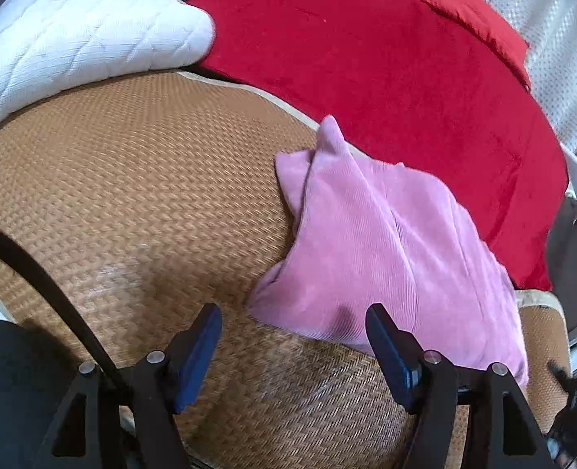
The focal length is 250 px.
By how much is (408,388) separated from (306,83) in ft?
1.859

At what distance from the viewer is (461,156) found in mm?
470

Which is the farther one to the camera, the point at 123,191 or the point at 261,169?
the point at 261,169

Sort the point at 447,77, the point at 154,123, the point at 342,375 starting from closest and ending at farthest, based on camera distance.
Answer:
1. the point at 342,375
2. the point at 154,123
3. the point at 447,77

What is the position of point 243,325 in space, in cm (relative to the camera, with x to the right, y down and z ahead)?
(-3.2, 6.4, 16.6)

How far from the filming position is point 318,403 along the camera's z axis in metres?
0.149

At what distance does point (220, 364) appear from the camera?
5.63 inches

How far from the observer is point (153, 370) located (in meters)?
0.064

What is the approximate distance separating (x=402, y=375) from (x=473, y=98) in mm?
665

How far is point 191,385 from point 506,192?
0.737m

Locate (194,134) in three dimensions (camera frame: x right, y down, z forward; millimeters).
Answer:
(-110, -117, 265)

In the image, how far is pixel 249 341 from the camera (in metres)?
0.161

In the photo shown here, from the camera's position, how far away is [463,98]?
428 mm

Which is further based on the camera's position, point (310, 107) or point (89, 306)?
point (310, 107)

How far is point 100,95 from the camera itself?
0.779 feet

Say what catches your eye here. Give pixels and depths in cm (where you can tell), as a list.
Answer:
- folded pink corduroy garment [379,246]
- red blanket [395,66]: 44.5 cm
- woven mat [129,189]: 18.5 cm

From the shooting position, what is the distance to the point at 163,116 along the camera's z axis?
0.264 m

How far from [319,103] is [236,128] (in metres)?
0.265
